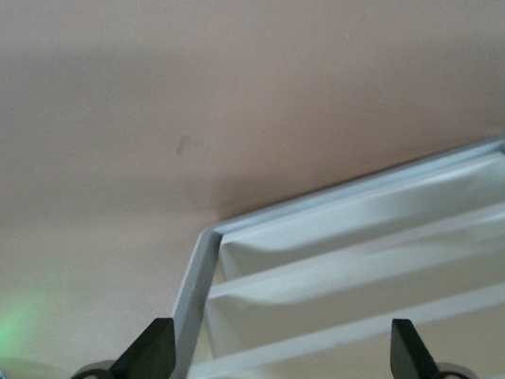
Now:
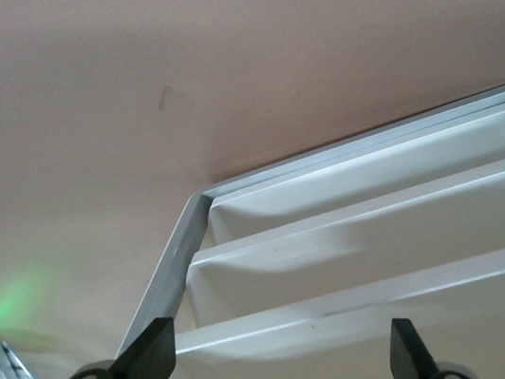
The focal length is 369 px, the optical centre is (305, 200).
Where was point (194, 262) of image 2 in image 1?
[209, 296]
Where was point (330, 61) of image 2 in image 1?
[332, 117]
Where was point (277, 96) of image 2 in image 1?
[284, 145]
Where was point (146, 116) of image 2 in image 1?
[164, 160]
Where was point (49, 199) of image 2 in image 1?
[65, 233]
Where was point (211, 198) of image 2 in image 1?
[220, 234]
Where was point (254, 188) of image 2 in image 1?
[261, 226]
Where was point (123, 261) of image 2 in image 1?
[130, 291]
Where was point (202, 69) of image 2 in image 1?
[219, 122]
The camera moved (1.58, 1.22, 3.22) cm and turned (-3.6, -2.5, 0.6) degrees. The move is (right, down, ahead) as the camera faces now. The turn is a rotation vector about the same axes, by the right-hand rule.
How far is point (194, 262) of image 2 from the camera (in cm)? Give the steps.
Match in image 1: (209, 296)
Lens distortion: small
With the camera's turn undone = (209, 296) rotated by (3.6, 2.5, -0.6) degrees = (228, 272)
Shift in x = 228 - 194 = 34 px
Pixels from centre = 228 - 305 = -77 px
Depth = (focal length * move right - pixels from centre * move ahead) / shift = (369 * 1.58 - (-77) * 3.22) / 34 = (583.02 - (-247.94)) / 34 = 830.96 / 34 = 24.4 cm
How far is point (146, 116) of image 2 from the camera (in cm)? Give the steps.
Match in image 1: (164, 160)
Lens distortion: small
With the camera's turn undone = (164, 160) rotated by (3.6, 2.5, -0.6) degrees = (181, 139)
Shift in x = 181 - 146 = 35 px
Pixels from centre = 181 - 305 = -124 px
Depth = (focal length * move right - pixels from centre * move ahead) / shift = (369 * 1.58 - (-124) * 3.22) / 35 = (583.02 - (-399.28)) / 35 = 982.3 / 35 = 28.1 cm
